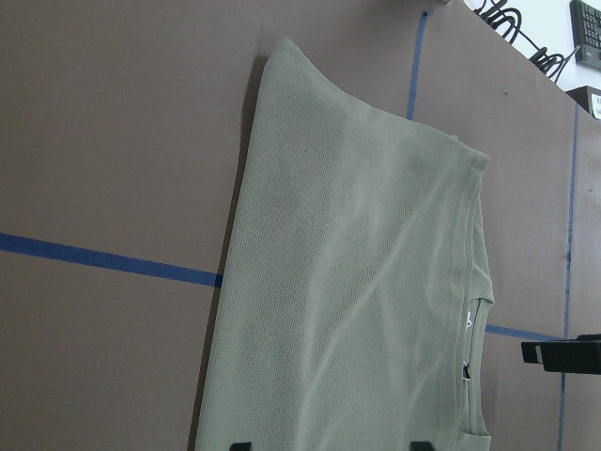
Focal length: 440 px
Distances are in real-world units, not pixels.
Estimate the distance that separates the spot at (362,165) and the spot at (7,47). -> Approximately 11.6 inches
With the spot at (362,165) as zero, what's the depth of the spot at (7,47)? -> Approximately -6.6 inches
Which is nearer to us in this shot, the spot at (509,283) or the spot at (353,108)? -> The spot at (353,108)
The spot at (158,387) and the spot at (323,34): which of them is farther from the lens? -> The spot at (323,34)
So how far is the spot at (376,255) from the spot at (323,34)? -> Approximately 8.6 inches
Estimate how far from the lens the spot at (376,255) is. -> Approximately 17.0 inches
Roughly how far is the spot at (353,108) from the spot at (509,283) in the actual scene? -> Approximately 13.1 inches
